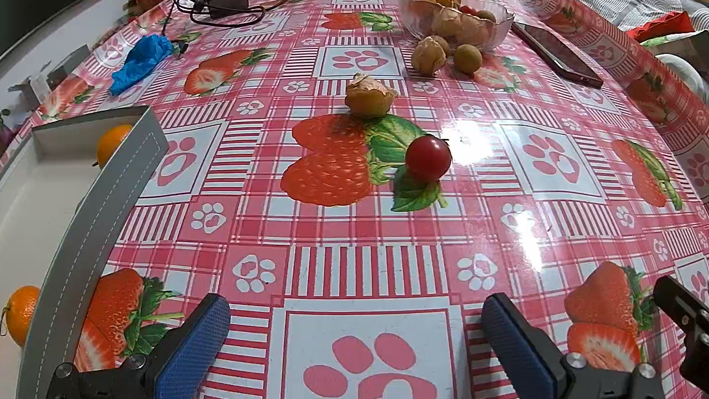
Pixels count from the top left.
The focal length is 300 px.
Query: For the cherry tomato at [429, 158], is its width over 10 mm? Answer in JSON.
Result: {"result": true}
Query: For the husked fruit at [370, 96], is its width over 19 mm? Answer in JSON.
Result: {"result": true}
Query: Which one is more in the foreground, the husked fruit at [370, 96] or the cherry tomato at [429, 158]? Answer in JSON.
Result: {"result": "cherry tomato"}
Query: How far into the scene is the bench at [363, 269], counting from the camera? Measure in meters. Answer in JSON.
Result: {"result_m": 0.123}
